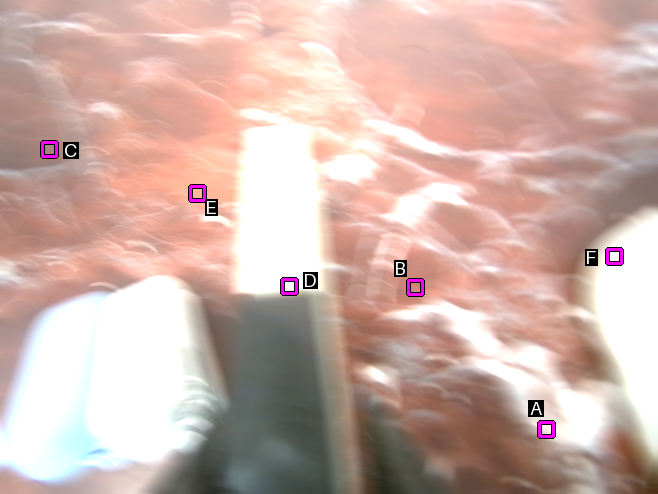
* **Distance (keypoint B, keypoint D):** 75 mm
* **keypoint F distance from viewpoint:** 120 mm
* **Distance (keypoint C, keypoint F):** 303 mm
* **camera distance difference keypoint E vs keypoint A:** 36 mm
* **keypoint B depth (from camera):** 134 mm
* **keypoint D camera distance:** 79 mm
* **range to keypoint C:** 163 mm
